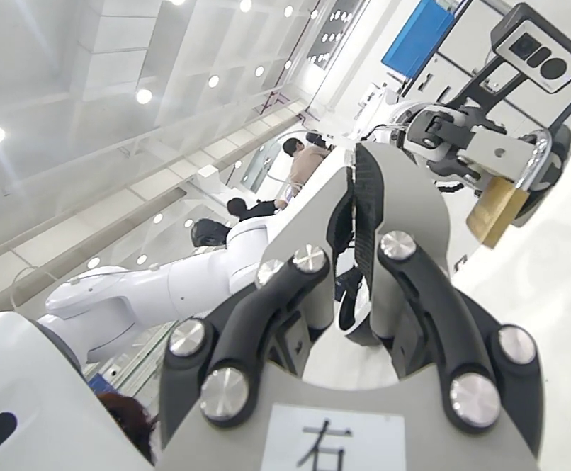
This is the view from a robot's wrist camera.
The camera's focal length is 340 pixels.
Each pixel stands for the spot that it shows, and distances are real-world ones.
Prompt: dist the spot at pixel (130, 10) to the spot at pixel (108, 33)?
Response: The distance is about 0.3 m.

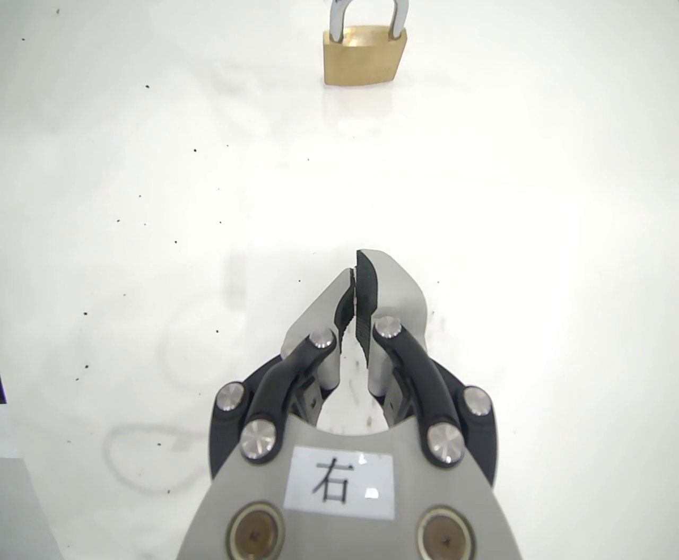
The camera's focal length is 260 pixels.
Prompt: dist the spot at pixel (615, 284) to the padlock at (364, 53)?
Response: The distance is about 0.2 m.

